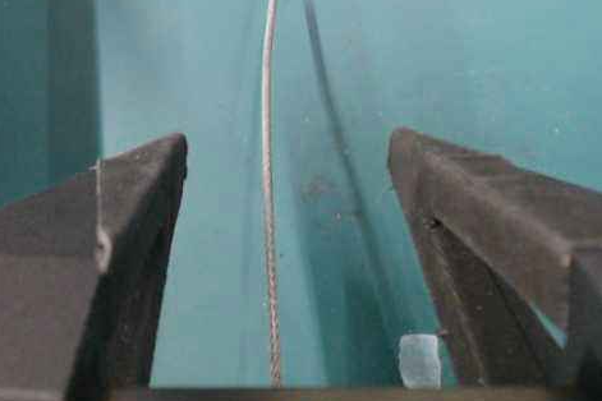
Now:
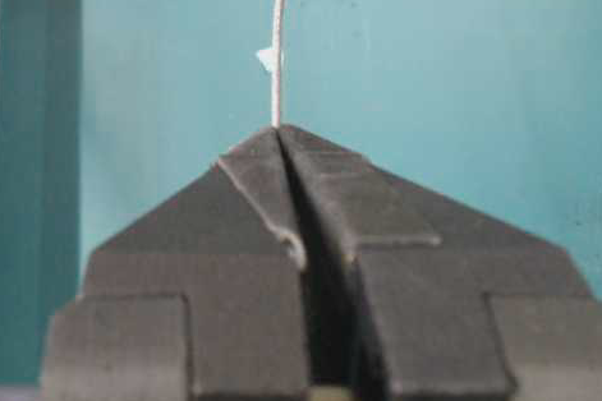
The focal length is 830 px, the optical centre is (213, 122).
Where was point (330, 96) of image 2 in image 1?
out of view
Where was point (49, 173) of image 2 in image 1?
[55, 55]
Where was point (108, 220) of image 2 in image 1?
[137, 116]
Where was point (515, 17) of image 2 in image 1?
out of view
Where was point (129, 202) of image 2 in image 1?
[165, 92]
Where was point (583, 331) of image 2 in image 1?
out of view
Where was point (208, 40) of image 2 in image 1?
out of view
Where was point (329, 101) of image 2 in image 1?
out of view
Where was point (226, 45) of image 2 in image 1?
out of view
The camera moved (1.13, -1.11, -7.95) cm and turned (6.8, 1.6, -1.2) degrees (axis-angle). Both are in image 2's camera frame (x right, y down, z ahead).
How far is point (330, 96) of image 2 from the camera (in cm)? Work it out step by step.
In image 1: out of view, so can't triangulate
Depth by eye: about 30.4 cm
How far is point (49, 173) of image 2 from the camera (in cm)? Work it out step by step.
In image 1: (55, 55)
Lens distortion: small
With the camera's turn undone = (55, 55) rotated by (-6.8, -1.6, 1.2) degrees = (32, 150)
Shift in y = 150 - 173 = -23 px
Pixels from centre = 150 - 122 = 28 px
Depth = (focal length * move down - pixels from centre * move ahead) / shift = (830 * (-1.11) - 28 * (-7.95)) / (-23) = (-921.3 - (-222.6)) / (-23) = -698.7 / (-23) = 30.4 cm
